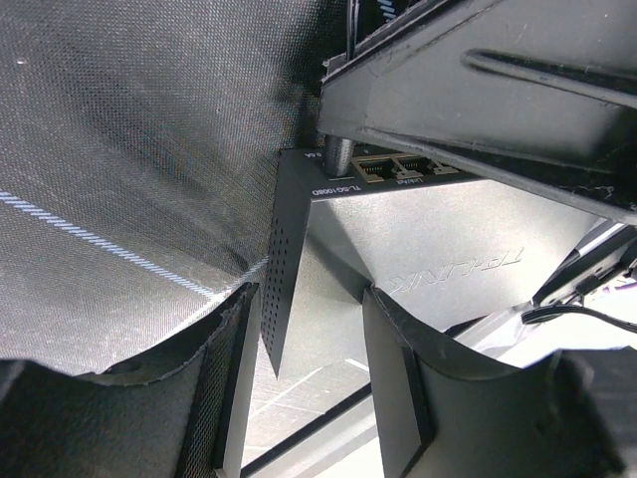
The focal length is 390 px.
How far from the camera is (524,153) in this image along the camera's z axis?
0.309ft

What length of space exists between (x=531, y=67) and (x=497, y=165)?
0.074 feet

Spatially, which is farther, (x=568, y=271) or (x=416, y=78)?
(x=568, y=271)

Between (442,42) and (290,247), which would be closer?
(442,42)

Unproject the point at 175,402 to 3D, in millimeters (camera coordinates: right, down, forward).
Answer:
(-22, 25, 59)

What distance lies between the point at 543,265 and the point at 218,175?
0.164 metres

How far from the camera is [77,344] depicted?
5.56 inches

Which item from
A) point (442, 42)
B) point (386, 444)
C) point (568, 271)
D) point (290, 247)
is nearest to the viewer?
point (442, 42)

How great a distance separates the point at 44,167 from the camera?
9.4 centimetres

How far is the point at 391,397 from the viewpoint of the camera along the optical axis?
0.313 ft

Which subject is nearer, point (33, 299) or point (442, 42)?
point (442, 42)

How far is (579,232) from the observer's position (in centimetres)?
18.3

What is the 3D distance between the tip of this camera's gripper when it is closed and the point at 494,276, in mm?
89

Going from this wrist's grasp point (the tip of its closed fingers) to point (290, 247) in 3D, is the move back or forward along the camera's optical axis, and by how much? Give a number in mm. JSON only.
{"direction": "back", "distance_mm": 24}

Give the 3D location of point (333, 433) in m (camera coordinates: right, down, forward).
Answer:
(0.012, 0.166, 0.335)

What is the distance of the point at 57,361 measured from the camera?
0.143 metres

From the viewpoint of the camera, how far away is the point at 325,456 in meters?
0.373

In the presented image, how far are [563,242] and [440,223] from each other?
0.089 m

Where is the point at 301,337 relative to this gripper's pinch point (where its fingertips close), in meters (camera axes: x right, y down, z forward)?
(-0.004, 0.019, 0.001)

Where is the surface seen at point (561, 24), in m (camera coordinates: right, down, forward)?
(0.047, -0.042, 0.074)

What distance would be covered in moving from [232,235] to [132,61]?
63mm

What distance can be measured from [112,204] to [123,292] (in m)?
0.038

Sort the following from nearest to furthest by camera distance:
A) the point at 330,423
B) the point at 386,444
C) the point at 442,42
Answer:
the point at 442,42 < the point at 386,444 < the point at 330,423

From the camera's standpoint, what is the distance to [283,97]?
0.349ft

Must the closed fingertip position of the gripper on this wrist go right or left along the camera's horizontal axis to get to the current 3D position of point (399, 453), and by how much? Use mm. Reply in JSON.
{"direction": "right", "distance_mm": 21}

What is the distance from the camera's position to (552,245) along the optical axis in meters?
0.181
